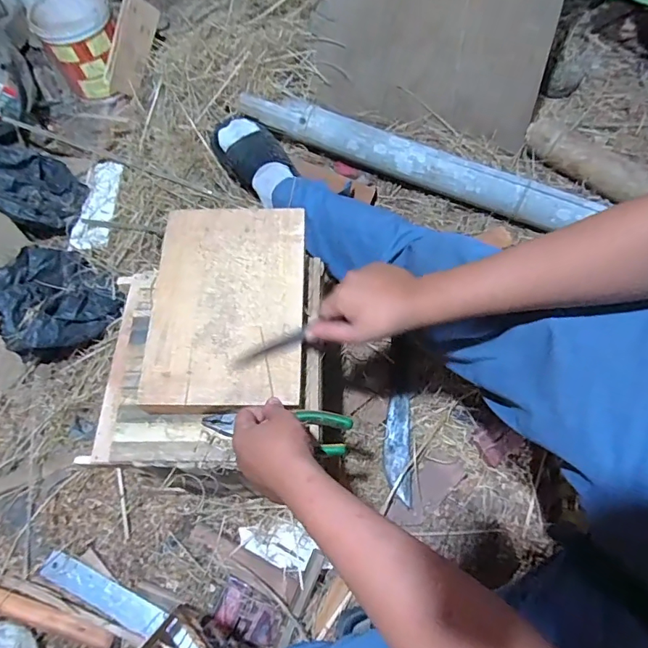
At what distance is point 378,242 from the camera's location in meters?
0.743

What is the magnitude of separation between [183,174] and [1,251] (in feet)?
1.286

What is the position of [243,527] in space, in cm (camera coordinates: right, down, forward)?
(-12.9, 32.5, 73.4)

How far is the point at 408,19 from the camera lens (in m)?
0.936

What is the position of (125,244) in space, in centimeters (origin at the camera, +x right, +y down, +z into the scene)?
(-40.4, -16.2, 94.4)

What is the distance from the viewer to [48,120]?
1.138 m

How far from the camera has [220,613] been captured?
681mm

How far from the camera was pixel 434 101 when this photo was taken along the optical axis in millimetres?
1020

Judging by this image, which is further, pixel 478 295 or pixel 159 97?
pixel 159 97

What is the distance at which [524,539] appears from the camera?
719mm

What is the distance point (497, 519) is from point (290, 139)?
0.858m

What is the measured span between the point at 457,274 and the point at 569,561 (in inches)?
10.86

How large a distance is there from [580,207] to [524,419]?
0.582 m

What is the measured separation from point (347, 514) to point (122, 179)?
91.8 cm

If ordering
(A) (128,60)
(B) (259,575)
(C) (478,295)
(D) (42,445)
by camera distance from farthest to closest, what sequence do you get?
(A) (128,60) → (D) (42,445) → (B) (259,575) → (C) (478,295)

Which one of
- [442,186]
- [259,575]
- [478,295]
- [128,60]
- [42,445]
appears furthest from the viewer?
[128,60]

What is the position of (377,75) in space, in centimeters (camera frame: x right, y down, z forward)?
(11.3, -53.0, 100.5)

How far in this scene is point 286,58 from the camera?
40.18 inches

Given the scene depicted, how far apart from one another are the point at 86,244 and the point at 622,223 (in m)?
0.918

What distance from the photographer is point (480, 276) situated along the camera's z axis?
0.473 m

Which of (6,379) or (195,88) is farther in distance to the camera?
(195,88)

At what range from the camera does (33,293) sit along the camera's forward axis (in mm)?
870

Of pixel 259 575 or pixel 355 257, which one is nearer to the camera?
pixel 259 575
